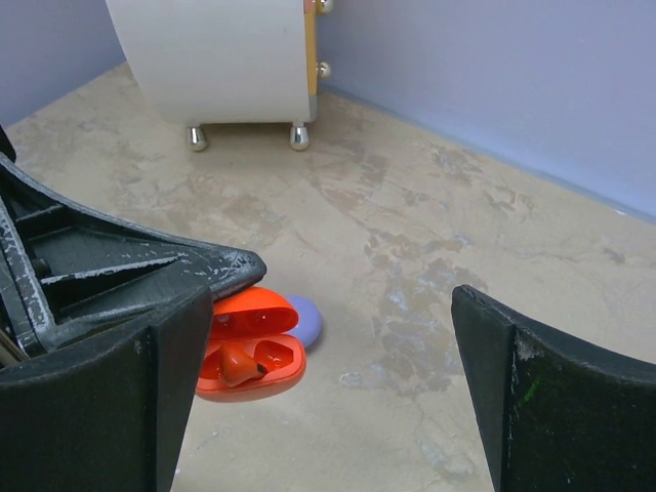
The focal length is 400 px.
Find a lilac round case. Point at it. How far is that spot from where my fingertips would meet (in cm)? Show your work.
Where the fingertips would meet: pixel (331, 294), depth ≈ 15.0 cm
Lilac round case: pixel (305, 320), depth ≈ 34.5 cm
Ahead = object depth - fingertip depth = 34.5 - 15.0 = 19.5 cm
Right of the fingertips ≈ -2.4 cm
Down from the fingertips ≈ 4.3 cm
Distance = √(ahead² + right² + down²) = √(19.5² + (-2.4)² + 4.3²) = 20.1 cm
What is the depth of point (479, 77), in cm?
47.1
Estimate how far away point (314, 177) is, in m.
0.471
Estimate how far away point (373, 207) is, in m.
0.448
